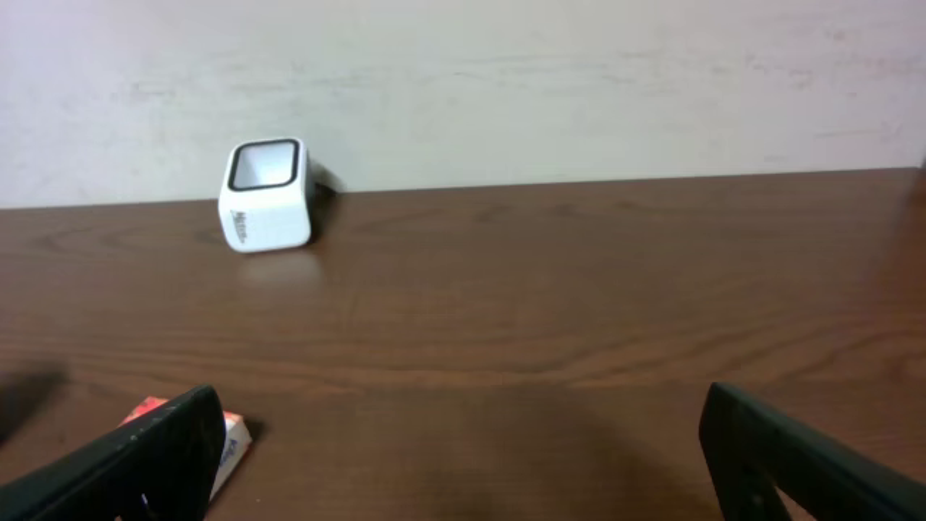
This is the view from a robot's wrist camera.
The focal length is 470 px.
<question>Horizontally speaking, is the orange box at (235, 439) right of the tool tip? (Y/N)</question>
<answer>N</answer>
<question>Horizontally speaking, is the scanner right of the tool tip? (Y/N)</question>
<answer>N</answer>
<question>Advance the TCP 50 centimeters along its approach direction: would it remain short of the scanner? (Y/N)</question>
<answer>N</answer>
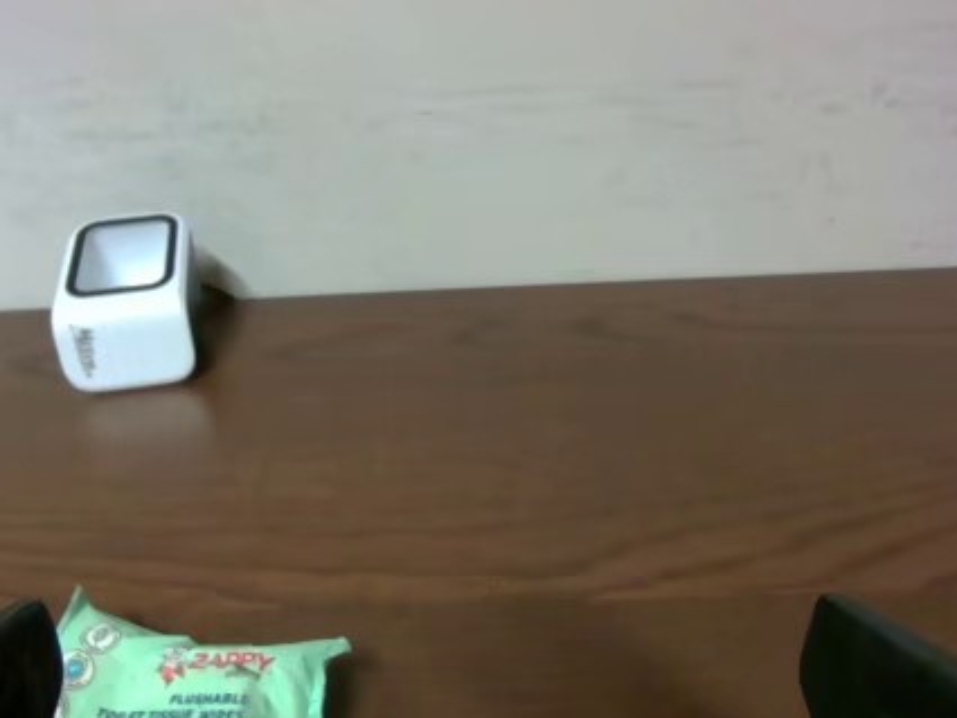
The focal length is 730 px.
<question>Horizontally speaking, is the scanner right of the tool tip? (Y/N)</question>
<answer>N</answer>
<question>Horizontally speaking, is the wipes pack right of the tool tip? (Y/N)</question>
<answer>N</answer>
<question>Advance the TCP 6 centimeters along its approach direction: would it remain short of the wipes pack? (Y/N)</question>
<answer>Y</answer>
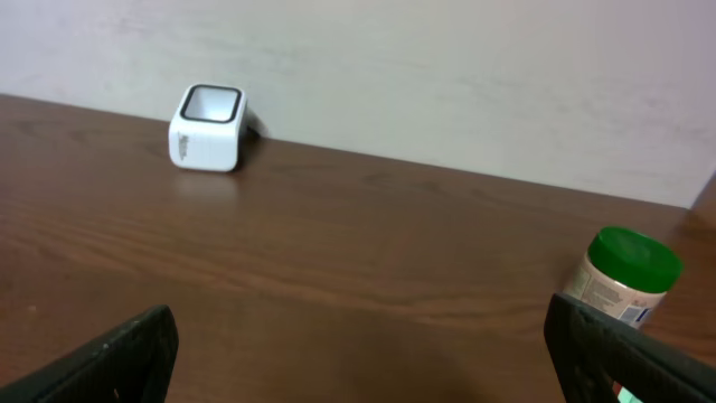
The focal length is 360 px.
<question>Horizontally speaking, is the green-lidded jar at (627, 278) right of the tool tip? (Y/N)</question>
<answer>Y</answer>
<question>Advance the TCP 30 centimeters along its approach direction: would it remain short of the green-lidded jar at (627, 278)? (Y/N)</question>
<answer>N</answer>
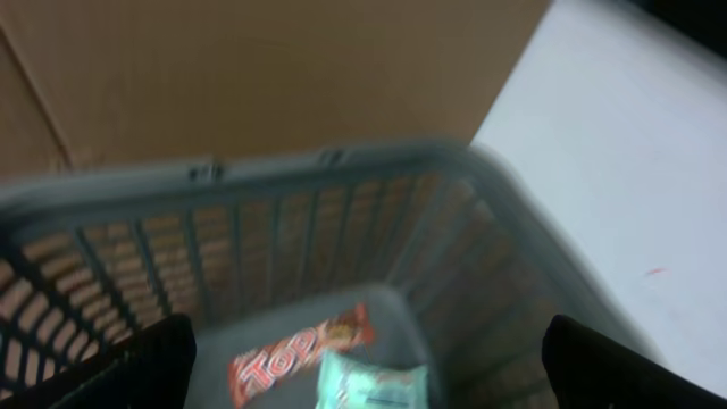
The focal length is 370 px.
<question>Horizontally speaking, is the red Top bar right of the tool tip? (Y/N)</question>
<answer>N</answer>
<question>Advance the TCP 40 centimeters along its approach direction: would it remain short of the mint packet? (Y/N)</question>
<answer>N</answer>
